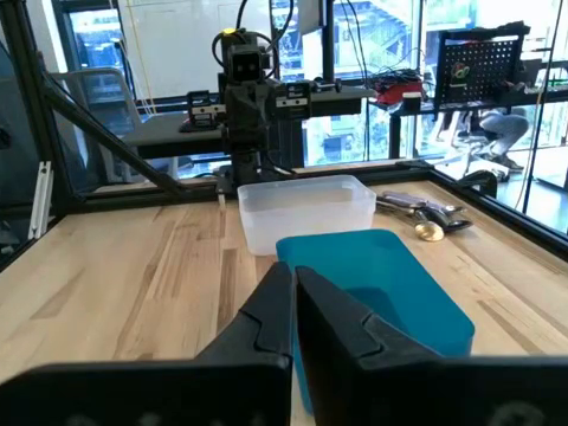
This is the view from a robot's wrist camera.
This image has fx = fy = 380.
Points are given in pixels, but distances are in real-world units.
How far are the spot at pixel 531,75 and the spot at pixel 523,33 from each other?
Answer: Best guess: 32.9 cm.
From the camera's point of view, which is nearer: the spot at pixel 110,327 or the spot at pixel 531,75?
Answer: The closer one is the spot at pixel 110,327.
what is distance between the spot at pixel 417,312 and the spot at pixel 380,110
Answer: Somewhere around 260.0 cm.
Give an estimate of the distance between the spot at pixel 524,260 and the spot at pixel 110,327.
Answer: I'd say 48.0 cm.
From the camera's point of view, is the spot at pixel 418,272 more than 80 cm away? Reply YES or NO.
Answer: NO.
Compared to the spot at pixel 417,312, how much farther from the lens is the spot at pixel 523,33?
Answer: 177.5 cm more distance.
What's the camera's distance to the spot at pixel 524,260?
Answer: The camera is 47.3 cm from the spot at pixel 524,260.
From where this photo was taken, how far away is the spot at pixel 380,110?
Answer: Roughly 274.5 cm.
